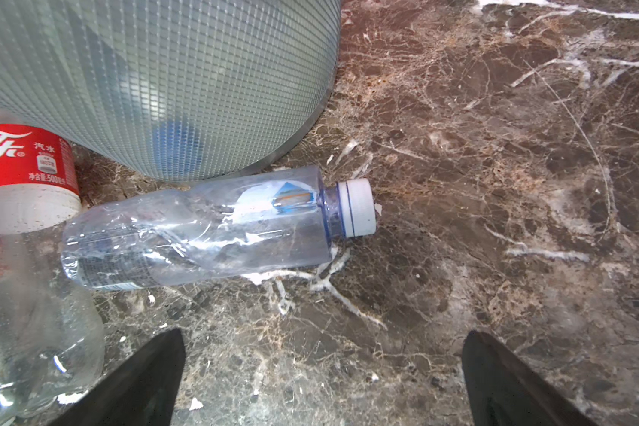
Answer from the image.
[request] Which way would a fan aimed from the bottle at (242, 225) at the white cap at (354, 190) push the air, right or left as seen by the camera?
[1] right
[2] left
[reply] 1
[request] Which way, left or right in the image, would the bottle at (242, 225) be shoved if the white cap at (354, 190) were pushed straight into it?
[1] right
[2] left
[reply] 2
